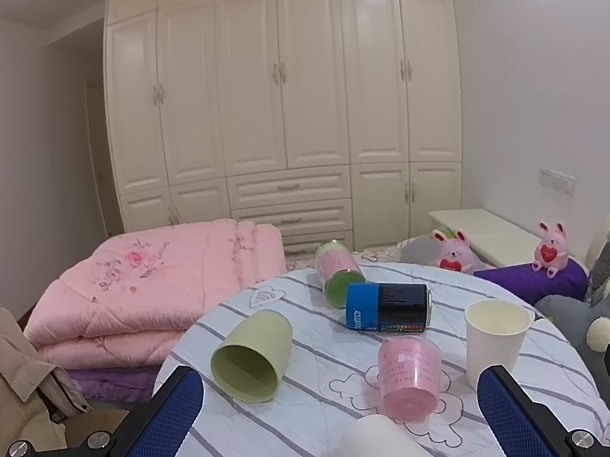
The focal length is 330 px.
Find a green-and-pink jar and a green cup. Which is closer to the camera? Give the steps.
Green-and-pink jar: at (338, 274), depth ≈ 48.5 cm
Green cup: at (252, 363), depth ≈ 38.3 cm
Compare the depths: 38.3 < 48.5
Answer: green cup
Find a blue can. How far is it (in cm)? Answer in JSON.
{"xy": [387, 308], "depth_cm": 42.1}
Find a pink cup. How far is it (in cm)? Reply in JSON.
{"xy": [409, 377], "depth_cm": 28.9}
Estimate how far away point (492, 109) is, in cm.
161.7
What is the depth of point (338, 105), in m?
1.88
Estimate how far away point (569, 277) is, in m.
0.83
